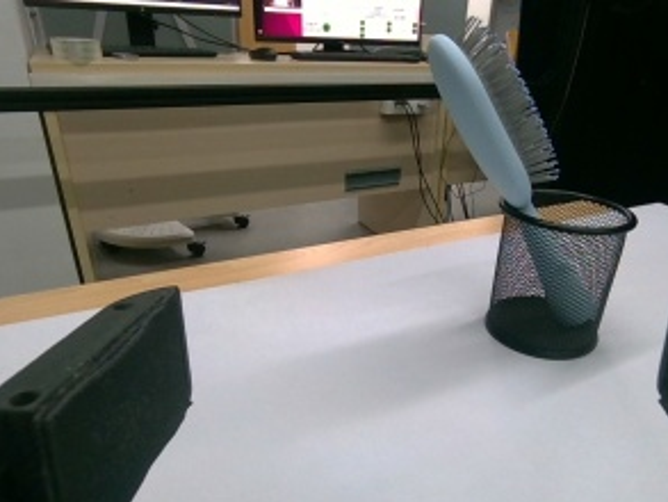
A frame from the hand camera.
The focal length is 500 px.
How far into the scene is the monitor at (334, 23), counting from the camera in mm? 1729mm
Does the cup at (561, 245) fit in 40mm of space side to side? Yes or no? no
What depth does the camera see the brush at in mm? 273mm
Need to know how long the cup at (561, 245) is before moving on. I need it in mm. 126mm
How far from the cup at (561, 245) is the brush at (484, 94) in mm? 106mm
